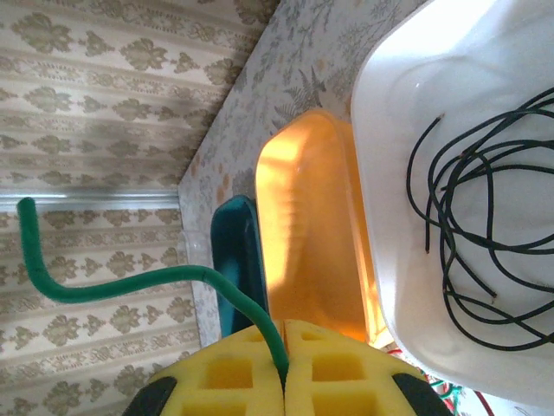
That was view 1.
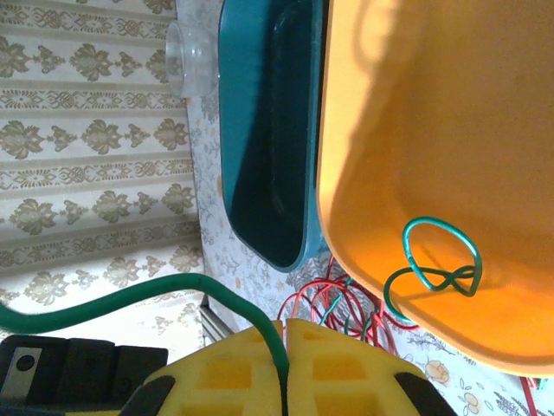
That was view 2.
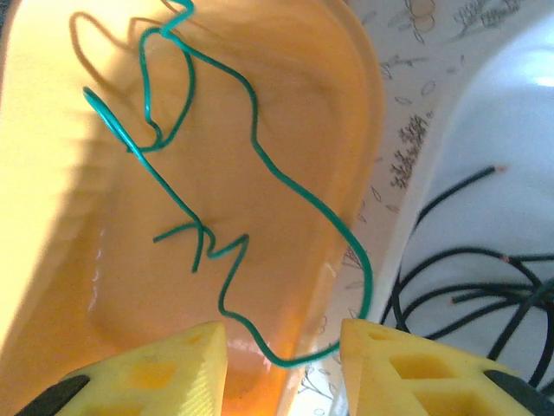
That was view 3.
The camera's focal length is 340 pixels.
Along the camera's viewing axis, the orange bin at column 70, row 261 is 204 mm out.
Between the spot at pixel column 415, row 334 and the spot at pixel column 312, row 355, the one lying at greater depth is the spot at pixel column 415, row 334.
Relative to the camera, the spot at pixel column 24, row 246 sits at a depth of 174 mm.
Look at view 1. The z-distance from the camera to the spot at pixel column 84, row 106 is 613 mm.
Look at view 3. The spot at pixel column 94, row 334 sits 227 mm from the camera.
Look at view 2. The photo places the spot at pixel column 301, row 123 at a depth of 341 mm.
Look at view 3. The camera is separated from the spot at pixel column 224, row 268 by 198 mm.
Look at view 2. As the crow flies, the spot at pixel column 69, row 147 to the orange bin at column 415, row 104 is 648 mm.
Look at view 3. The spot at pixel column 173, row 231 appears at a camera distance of 205 mm.
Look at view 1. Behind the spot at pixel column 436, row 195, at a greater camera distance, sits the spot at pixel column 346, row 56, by 93 mm.
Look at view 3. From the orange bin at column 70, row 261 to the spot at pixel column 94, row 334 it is 58 mm.
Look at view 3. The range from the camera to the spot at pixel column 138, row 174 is 206 mm.
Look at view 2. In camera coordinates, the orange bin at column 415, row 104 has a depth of 226 mm.
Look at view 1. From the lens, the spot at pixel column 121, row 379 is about 782 mm away.
